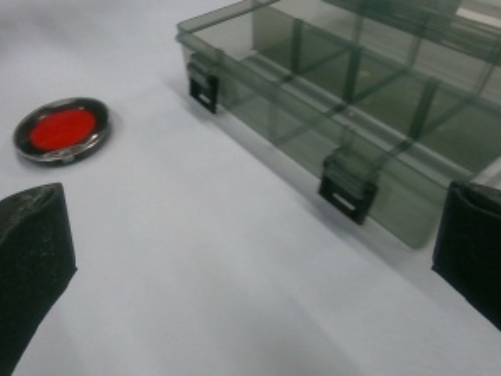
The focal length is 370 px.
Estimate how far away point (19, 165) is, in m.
0.22
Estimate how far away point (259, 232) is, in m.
0.17
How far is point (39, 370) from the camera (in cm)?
14.0
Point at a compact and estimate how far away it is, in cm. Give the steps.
Position in the image: (63, 131)
Edge pixels: (16, 143), (109, 120)
Apparent size = sqrt((109 - 16)**2 + (143 - 120)**2) = 96 px
True size ~ 5.8 cm
Distance = focal length * true size / apparent size = 370 * 5.8 / 96 = 22.4 cm
